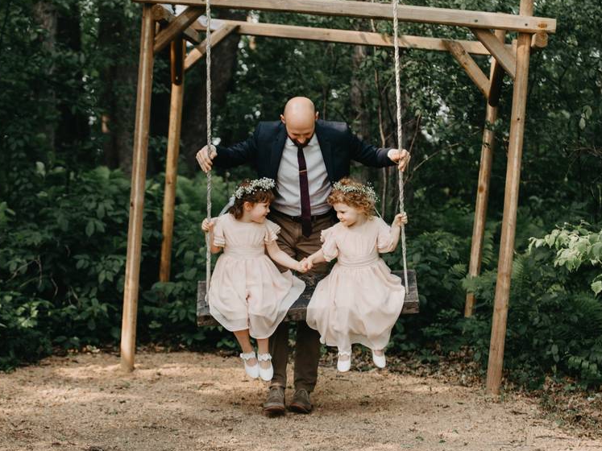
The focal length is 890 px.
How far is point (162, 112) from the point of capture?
1156 centimetres

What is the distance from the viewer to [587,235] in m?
6.00

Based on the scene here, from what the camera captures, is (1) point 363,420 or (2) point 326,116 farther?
(2) point 326,116

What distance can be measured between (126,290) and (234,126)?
4.67 m

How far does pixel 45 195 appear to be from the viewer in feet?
28.4

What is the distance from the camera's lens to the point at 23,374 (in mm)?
6847

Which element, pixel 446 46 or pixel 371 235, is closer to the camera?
pixel 371 235

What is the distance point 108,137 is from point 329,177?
14.5 ft

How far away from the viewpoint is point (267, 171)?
19.3ft

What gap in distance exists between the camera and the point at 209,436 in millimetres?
5417

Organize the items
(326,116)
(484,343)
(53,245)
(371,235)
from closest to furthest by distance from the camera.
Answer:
(371,235)
(484,343)
(53,245)
(326,116)

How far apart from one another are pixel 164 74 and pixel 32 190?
2.65 m

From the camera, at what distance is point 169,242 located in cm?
803

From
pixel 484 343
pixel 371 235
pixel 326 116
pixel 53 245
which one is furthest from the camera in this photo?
pixel 326 116

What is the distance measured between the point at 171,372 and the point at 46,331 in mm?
1409

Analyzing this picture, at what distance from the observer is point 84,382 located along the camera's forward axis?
21.8 feet

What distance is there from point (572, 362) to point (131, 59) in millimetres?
5721

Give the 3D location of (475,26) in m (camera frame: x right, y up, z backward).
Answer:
(1.20, 1.37, -6.14)

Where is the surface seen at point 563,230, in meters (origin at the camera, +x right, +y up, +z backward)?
(1.76, -0.03, -5.97)

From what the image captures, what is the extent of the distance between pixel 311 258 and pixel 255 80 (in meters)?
5.97

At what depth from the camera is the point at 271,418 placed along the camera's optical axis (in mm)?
5832

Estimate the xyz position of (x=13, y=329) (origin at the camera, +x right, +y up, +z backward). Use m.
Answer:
(-2.38, -0.86, -7.35)

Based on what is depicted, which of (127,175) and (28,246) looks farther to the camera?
(127,175)
